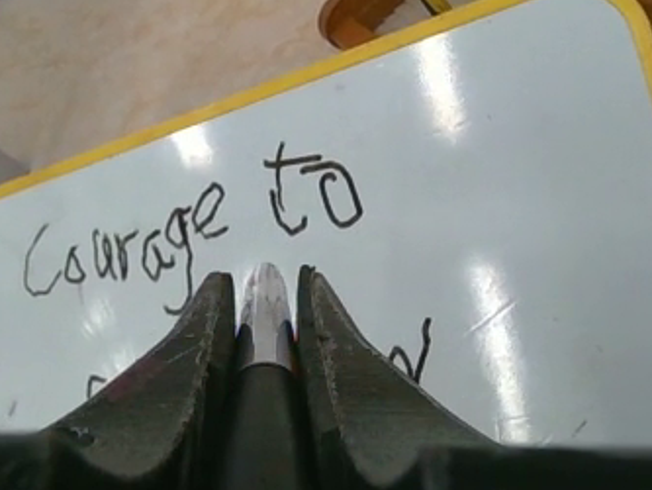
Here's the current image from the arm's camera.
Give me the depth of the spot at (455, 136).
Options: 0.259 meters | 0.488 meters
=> 0.259 meters
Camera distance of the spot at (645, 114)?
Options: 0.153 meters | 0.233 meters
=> 0.233 meters
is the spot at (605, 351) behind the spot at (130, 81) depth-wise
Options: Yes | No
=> No
